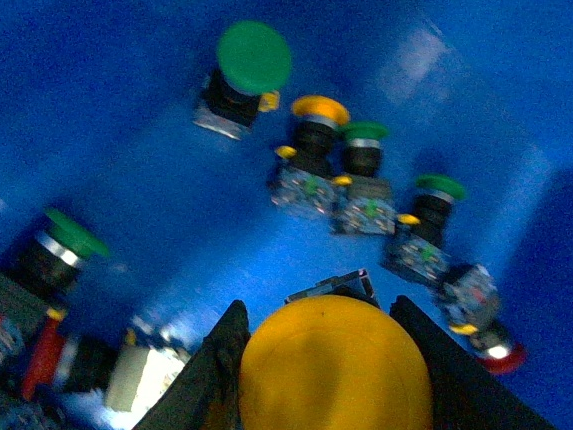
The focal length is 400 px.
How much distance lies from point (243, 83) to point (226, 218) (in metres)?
0.089

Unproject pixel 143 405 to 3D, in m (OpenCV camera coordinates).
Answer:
(-0.072, 0.096, 0.195)

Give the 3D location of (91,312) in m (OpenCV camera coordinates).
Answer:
(-0.103, 0.052, 0.207)

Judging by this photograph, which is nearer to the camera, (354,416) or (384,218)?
(354,416)

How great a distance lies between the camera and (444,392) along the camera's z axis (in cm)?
7.1

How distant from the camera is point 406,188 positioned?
0.320m

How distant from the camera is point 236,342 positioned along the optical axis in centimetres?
8.2

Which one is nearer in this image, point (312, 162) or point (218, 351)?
point (218, 351)

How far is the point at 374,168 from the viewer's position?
277 mm

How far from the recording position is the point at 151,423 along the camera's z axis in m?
0.062

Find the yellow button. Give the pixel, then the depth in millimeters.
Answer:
[336, 380], 73 millimeters

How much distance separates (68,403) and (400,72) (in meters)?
0.330

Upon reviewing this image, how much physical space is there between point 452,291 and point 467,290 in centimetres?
1.3

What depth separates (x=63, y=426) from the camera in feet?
0.602

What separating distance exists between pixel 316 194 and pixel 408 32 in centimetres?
19.2

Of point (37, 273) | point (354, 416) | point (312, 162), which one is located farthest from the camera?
point (312, 162)

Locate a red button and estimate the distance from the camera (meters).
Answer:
(502,356), 0.292 meters

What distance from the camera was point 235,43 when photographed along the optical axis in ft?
0.638

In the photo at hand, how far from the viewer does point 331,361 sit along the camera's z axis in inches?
2.92
